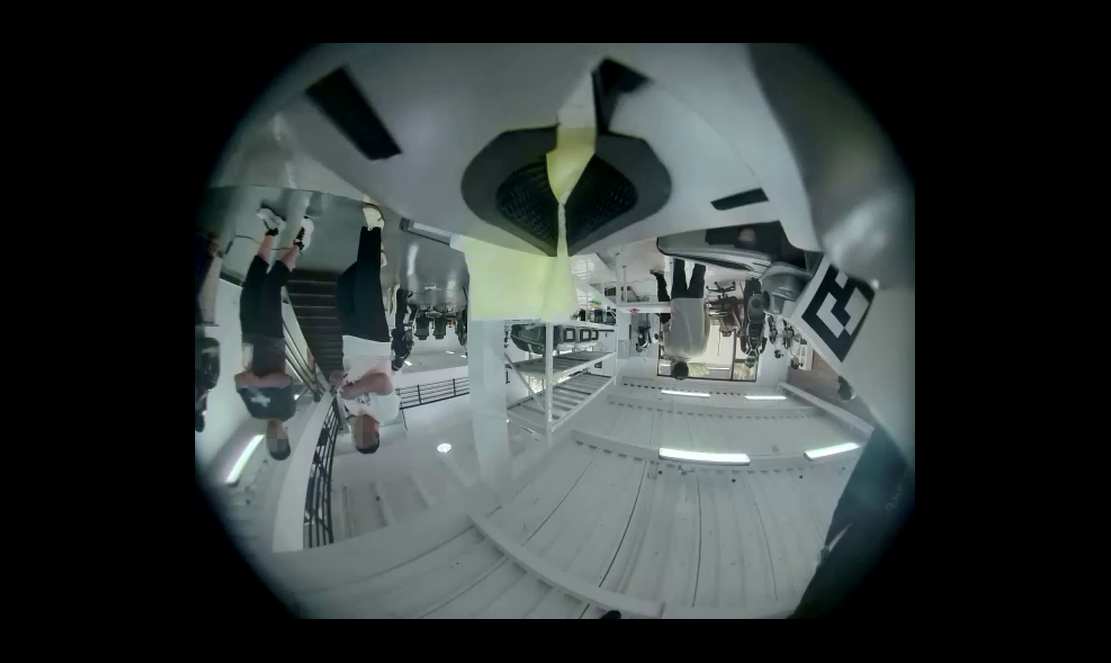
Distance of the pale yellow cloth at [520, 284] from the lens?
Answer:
Estimated at 0.11 m.
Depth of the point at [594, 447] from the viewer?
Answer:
About 2.45 m.
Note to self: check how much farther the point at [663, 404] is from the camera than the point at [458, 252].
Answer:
That's about 1.91 m.
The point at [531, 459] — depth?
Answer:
Looks like 1.85 m.
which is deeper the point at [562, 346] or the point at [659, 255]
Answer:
The point at [659, 255], by depth.
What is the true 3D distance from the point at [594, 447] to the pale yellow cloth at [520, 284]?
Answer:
Looks like 3.03 m.
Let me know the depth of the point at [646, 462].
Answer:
It's about 2.00 m away.
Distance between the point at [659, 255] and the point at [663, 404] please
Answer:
They're about 3.52 m apart.
